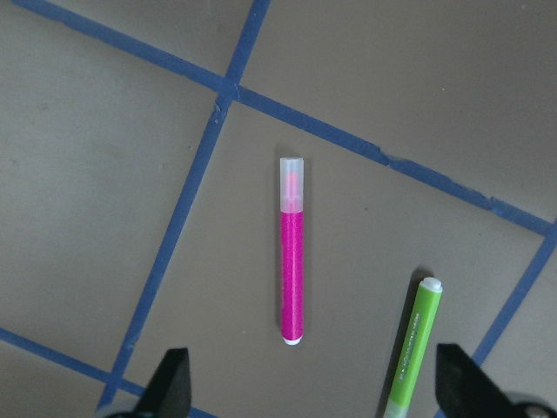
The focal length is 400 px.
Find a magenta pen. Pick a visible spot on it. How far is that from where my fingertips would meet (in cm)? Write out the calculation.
Where the fingertips would meet: at (310, 354), depth ~ 16.0 cm
Magenta pen: at (291, 165), depth ~ 26.3 cm
Forward = object depth - fingertip depth = 26.3 - 16.0 = 10.3 cm
Right of the fingertips ~ -0.5 cm
Down from the fingertips ~ -8.6 cm
Straight-line distance = sqrt(forward**2 + right**2 + down**2) = sqrt(10.3**2 + (-0.5)**2 + (-8.6)**2) = 13.4 cm
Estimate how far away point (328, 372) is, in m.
0.305
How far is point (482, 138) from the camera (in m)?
0.260
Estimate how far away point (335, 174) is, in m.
0.271
